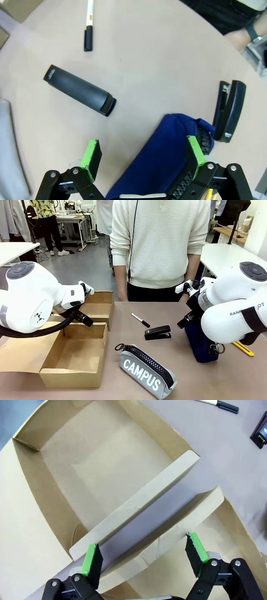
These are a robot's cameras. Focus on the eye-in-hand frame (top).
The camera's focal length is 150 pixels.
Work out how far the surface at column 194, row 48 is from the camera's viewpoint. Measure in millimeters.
276 mm
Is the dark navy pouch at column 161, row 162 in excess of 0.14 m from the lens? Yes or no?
Yes
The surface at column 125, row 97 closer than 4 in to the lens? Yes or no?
No
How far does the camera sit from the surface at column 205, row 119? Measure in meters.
0.264 m
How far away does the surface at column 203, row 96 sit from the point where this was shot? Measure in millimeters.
268 mm
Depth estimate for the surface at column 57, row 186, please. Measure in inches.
3.2 in
